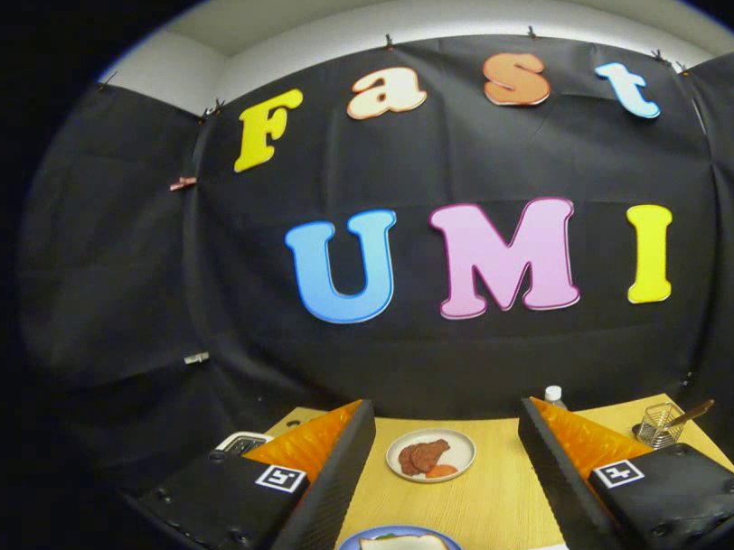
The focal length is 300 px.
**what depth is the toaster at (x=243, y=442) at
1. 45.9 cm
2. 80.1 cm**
1

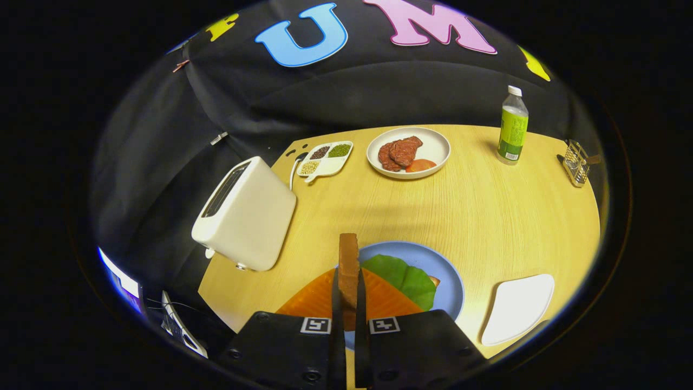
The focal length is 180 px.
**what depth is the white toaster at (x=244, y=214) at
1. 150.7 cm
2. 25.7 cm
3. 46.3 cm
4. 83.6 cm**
2

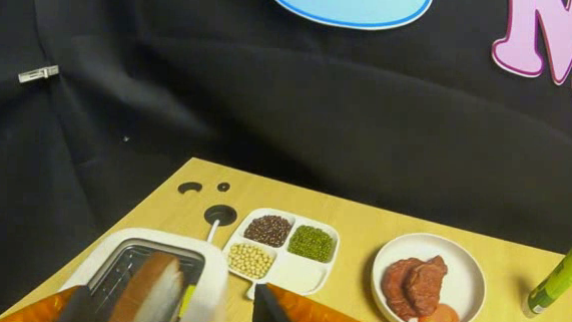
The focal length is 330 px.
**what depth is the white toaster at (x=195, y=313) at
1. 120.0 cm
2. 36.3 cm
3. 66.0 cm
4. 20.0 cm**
4

